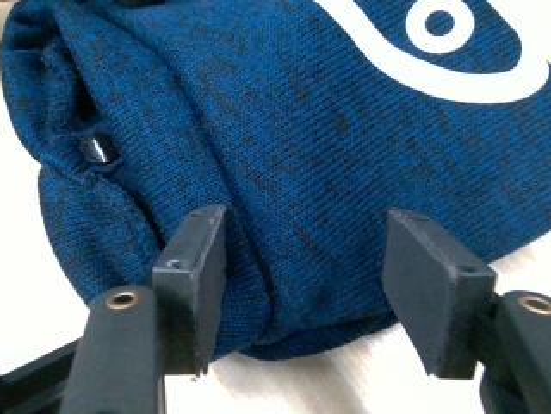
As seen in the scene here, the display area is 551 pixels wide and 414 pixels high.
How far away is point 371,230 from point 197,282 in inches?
2.17

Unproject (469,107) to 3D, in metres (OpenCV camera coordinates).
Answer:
(0.059, -0.030, 0.116)

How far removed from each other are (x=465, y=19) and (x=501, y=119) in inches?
1.49

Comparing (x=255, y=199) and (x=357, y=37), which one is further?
(x=357, y=37)

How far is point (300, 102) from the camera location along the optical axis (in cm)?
11.2

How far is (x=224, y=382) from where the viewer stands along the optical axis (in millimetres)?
123

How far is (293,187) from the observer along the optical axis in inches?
3.94

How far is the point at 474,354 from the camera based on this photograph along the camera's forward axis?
0.07 metres

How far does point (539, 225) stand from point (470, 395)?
0.05m

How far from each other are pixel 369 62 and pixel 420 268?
73 mm

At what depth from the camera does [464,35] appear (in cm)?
12.3

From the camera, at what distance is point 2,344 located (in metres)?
0.14

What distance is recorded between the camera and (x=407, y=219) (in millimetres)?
86

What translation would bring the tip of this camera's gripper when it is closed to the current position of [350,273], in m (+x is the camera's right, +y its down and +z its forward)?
(0.014, 0.012, -0.010)

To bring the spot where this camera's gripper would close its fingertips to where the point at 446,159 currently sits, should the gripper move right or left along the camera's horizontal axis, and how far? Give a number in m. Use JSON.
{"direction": "right", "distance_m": 0.045}

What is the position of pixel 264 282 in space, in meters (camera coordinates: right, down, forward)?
(-0.003, 0.020, 0.098)

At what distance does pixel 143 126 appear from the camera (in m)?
0.10

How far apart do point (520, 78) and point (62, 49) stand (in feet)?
0.51

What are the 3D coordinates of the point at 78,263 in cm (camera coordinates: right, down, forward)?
(-5.3, 1.5, 9.9)

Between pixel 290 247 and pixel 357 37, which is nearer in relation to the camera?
pixel 290 247

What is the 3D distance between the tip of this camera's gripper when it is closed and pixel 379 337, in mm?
41

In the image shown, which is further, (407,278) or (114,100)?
(114,100)

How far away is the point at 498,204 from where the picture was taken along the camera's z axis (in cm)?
11.0

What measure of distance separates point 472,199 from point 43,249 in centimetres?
16.1

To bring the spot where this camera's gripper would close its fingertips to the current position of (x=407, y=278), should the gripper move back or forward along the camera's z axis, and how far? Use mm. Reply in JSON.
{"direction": "back", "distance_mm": 31}
